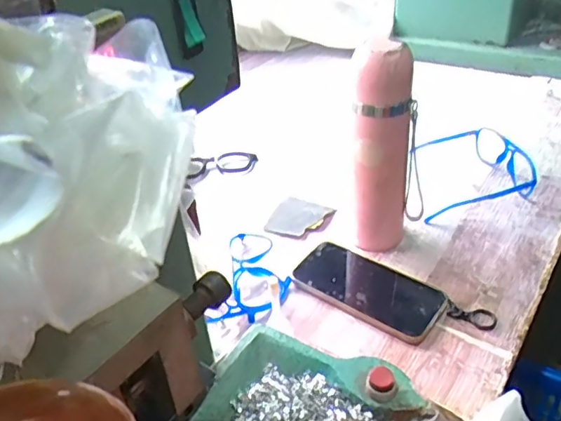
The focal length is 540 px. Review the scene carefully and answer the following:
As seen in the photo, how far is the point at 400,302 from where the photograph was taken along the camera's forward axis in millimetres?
566

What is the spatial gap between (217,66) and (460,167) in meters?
0.600

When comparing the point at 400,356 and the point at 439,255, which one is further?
the point at 439,255

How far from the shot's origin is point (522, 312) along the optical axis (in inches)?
21.72

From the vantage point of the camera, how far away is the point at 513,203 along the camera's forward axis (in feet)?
2.280

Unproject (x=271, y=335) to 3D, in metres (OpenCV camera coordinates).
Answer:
(-0.008, 0.108, 0.460)

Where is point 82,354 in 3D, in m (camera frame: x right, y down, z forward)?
(-0.052, 0.038, 0.140)

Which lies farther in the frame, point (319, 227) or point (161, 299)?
point (319, 227)

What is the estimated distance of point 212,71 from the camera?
10.41 inches

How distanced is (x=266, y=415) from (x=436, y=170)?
525mm

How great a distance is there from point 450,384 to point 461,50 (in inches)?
34.36

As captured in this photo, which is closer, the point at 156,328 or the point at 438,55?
the point at 156,328

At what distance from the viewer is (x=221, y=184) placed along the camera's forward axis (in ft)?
2.651

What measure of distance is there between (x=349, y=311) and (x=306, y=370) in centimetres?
14.2

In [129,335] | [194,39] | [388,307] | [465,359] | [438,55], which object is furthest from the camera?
[438,55]

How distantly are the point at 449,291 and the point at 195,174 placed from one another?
1.349 ft

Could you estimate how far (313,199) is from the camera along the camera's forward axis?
0.734 m

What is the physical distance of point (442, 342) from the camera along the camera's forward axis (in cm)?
53.0

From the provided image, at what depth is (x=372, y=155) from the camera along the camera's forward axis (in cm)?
57.1

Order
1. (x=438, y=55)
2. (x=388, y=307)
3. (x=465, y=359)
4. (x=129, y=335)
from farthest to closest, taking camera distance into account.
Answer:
(x=438, y=55), (x=388, y=307), (x=465, y=359), (x=129, y=335)

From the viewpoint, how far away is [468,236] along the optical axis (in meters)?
0.650

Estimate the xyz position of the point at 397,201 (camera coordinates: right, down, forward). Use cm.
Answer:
(13.4, -1.0, 61.2)

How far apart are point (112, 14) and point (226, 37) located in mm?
77
